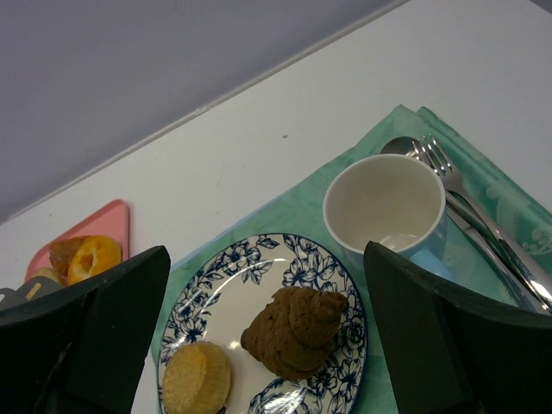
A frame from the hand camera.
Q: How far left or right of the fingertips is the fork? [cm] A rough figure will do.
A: right by 19 cm
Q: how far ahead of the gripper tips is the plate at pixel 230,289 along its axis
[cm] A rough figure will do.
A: 9 cm
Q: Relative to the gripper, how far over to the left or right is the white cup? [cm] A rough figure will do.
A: right by 10 cm
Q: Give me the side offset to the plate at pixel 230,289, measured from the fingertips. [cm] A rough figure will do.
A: left by 4 cm
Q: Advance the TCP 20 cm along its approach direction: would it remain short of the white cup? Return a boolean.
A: false
